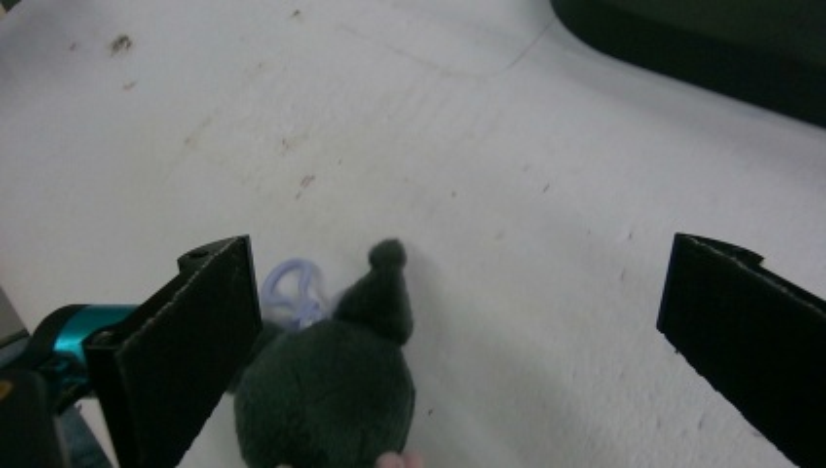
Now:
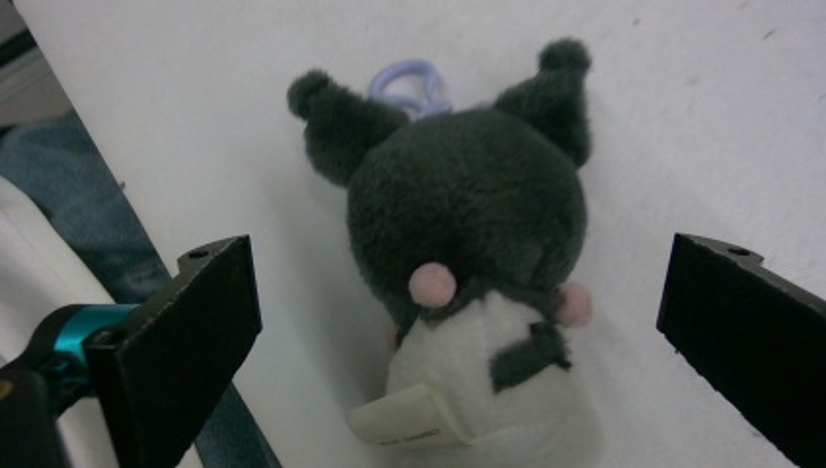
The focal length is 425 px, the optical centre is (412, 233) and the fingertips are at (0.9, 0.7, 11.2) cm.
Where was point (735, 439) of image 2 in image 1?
out of view
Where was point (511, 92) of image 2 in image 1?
[348, 293]
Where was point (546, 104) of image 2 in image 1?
[371, 300]
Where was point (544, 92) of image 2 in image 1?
[370, 290]
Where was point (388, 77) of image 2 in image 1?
[275, 277]
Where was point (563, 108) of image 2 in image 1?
[384, 301]
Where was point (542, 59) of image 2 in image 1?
[370, 258]
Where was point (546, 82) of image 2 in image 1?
[371, 281]
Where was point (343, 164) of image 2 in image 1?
[230, 381]
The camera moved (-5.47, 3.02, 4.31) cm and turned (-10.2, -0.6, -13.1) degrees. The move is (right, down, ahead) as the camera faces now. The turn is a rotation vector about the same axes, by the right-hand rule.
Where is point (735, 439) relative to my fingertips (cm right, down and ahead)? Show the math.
Same point in image 1: out of view, so can't triangulate
Estimated depth ≈ 11.8 cm
Right of the camera ≈ 9.1 cm
Down from the camera ≈ 5.8 cm
From the fingertips = (right, down, depth) − fingertips = (9.1, 5.8, 11.8) − (0.9, 0.7, 11.2) = (8.2, 5.1, 0.6) cm
Between the fingers? no
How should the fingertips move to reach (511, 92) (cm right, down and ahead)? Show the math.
Same point in image 1: (348, 293)
Lens distortion: small
Without the rotation = (348, 293) rotated by (10.2, 0.6, 13.1) degrees = (350, 202)
Disparity in x = 350 − 511 = -161 px
Pixels from centre = 350 − 412 = -62 px
Depth = (focal length × move right − pixels from centre × move ahead) ÷ disparity = (425 × (-5.47) − (-62) × 4.31) ÷ (-161) = (-2324.75 − (-267.22)) ÷ (-161) = -2057.53 ÷ (-161) = 12.8 cm
Right of the camera = (x − centre x) × depth ÷ focal length = (511 − 412) × 12.8 ÷ 425 = 3.0 cm
Down from the camera = (y − centre y) × depth ÷ focal length = (92 − 233) × 12.8 ÷ 425 = -4.2 cm
From the fingertips = (right, down, depth) − fingertips = (3.0, -4.2, 12.8) − (0.9, 0.7, 11.2) = (2.1, -4.9, 1.6) cm
Between the fingers? no
